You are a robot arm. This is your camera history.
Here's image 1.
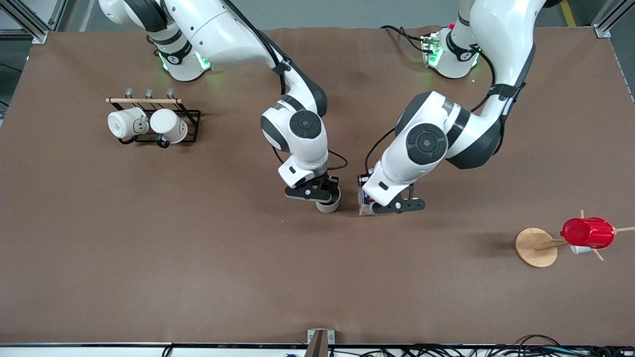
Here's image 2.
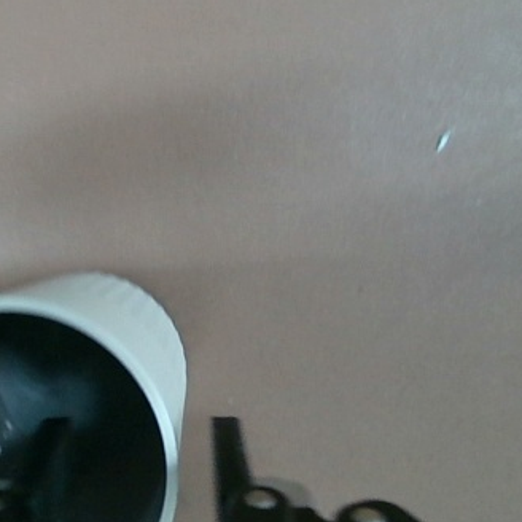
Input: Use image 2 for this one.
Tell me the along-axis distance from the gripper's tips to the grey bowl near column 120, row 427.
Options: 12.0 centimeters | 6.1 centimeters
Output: 6.1 centimeters
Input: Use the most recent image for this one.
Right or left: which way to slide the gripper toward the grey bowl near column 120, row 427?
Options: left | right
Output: left
